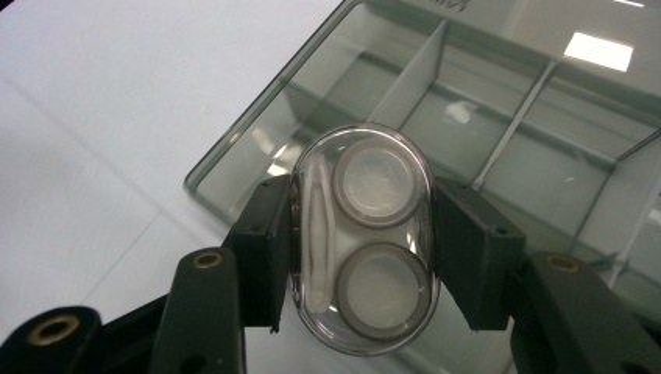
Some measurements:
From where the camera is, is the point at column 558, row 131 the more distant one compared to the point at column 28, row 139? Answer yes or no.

no

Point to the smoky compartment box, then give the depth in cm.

column 501, row 131, 17.1 centimeters

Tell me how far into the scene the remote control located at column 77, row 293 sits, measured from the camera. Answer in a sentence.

I can't answer that: there isn't a remote control in the photo.

